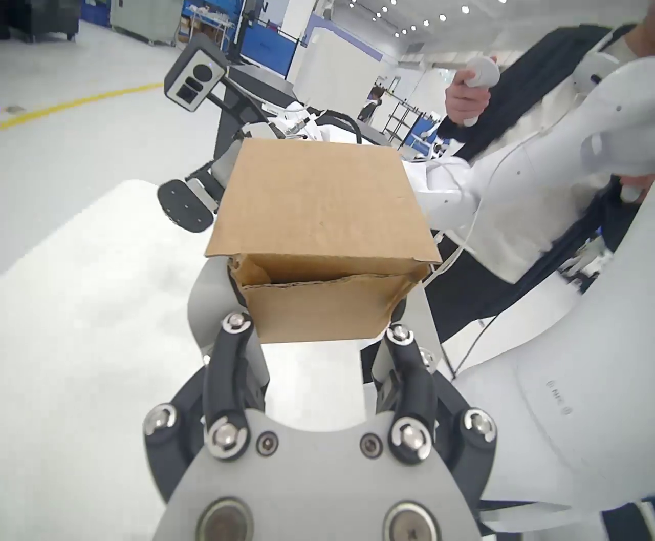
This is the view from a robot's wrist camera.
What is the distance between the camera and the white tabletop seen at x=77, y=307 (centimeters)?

About 34 centimeters

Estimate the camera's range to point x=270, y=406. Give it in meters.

About 0.36 meters

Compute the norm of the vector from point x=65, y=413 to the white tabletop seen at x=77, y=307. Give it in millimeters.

About 149 millimeters

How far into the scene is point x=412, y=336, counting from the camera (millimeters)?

About 86 millimeters

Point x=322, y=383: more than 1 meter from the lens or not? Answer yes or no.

No

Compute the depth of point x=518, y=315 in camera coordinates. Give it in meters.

About 2.74 meters

